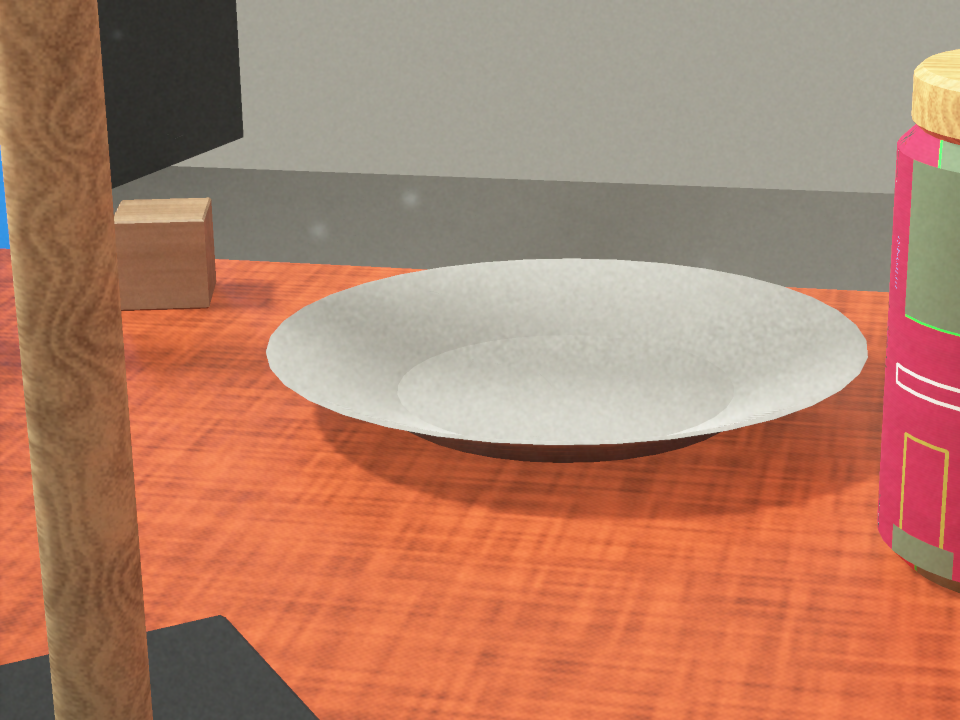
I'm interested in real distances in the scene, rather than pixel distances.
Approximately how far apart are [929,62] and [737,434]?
0.511ft

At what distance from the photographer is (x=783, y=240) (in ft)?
14.375

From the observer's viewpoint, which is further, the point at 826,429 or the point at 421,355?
the point at 421,355

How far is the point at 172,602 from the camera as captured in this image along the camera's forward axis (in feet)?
1.608

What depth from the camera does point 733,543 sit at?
20.44 inches

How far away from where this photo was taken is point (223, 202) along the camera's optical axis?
4.806 meters

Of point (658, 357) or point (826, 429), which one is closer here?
point (826, 429)

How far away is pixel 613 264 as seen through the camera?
0.708m

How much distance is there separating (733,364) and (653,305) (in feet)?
0.177

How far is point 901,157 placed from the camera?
0.475m

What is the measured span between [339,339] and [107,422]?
0.301 metres

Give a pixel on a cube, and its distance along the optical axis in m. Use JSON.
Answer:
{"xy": [165, 253], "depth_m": 0.724}

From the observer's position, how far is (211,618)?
0.447 m

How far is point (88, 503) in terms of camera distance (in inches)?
13.81

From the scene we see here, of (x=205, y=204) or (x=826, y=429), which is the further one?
(x=205, y=204)

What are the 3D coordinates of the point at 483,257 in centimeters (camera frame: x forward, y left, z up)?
(428.6, -0.8, 22.6)

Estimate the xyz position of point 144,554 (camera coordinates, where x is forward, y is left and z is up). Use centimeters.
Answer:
(51.9, 8.9, -5.2)

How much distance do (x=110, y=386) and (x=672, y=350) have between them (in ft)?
1.121
